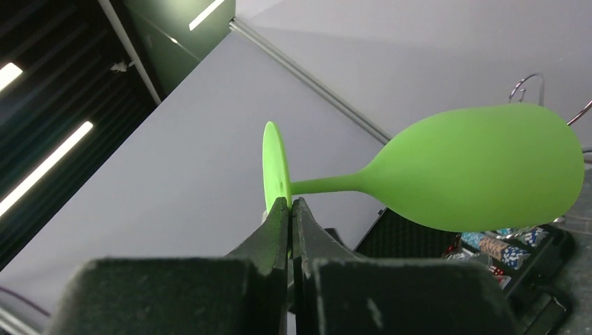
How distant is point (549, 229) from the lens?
537mm

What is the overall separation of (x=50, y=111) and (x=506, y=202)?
2.67 m

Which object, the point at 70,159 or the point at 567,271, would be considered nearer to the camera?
the point at 567,271

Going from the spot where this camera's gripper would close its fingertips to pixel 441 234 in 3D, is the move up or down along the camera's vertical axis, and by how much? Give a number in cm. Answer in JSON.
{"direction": "down", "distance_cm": 15.3}

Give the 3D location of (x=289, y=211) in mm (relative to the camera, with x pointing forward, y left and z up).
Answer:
(124, 2, -18)

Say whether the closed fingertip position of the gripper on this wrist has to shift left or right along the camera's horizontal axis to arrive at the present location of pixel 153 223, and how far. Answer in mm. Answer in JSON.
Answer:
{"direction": "left", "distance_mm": 399}

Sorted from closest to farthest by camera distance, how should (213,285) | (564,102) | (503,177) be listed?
(213,285)
(503,177)
(564,102)

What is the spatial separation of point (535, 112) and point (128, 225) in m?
0.92

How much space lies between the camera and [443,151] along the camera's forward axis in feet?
0.48

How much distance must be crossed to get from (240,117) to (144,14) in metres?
1.28

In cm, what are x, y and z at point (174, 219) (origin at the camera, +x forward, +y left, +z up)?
(86.4, 34.6, -14.6)

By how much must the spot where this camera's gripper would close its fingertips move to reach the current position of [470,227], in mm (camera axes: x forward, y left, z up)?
(9, -94, -14)

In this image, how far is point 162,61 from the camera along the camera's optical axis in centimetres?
234.8

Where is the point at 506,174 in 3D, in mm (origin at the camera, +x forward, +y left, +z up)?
(141, -100, -3)

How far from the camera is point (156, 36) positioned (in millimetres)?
2038

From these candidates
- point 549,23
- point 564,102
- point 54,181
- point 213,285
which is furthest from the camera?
point 54,181

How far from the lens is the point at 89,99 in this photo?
231.7 cm

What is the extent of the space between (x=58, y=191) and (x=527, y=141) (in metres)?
3.35

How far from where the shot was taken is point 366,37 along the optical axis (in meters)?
0.74

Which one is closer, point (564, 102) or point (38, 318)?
point (564, 102)

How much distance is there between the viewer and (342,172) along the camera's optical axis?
990 mm

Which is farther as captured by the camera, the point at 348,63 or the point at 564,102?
the point at 348,63

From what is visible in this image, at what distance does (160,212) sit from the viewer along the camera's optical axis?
0.86 meters

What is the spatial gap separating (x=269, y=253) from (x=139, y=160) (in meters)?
0.91

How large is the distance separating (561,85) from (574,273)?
0.34 m

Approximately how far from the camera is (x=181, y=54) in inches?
79.36

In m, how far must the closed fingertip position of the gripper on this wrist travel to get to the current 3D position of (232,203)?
0.78
